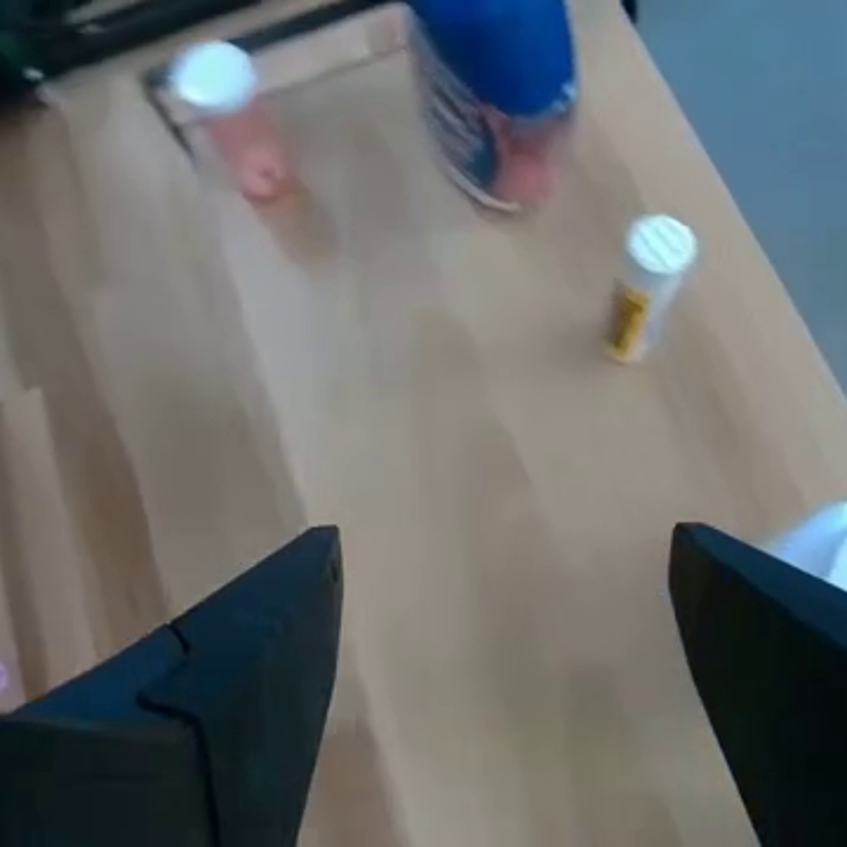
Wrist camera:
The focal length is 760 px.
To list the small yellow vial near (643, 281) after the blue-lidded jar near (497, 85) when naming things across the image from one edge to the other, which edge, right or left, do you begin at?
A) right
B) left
B)
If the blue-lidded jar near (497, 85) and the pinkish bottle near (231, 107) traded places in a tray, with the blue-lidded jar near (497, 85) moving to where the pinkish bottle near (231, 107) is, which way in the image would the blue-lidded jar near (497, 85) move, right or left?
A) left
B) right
A)
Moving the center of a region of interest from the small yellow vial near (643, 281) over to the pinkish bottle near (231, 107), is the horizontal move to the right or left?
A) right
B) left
B)
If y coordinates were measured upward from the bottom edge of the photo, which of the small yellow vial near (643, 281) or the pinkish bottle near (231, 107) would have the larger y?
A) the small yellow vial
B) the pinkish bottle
B)
